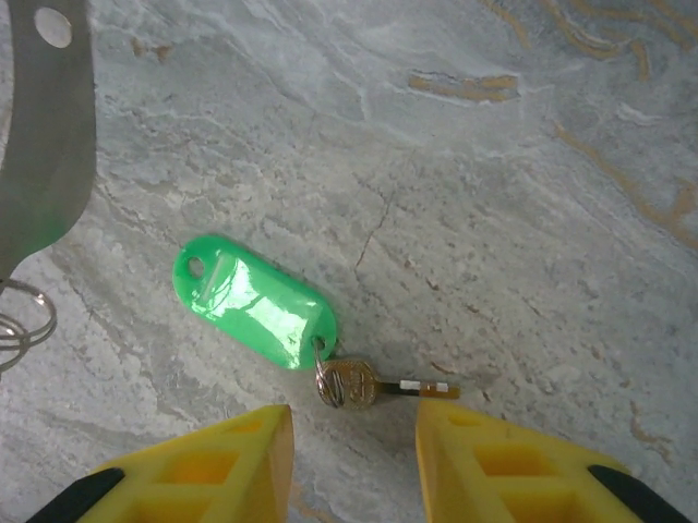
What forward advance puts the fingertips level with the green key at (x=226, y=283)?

~0.030 meters.

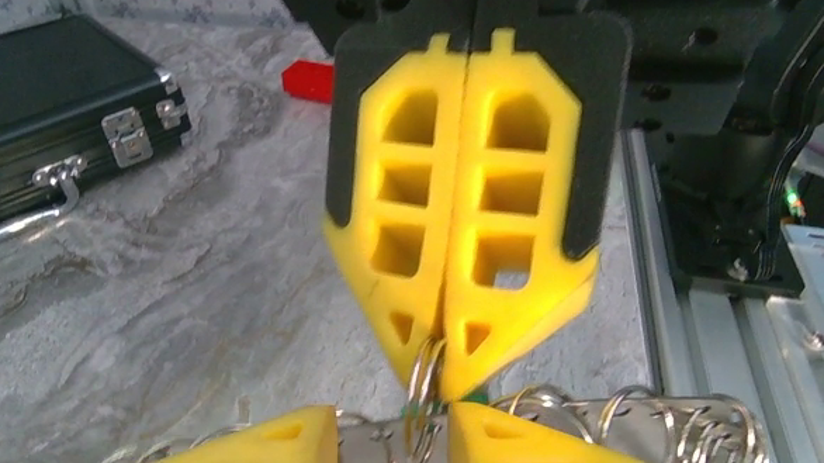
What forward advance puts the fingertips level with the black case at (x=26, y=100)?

~0.316 meters.

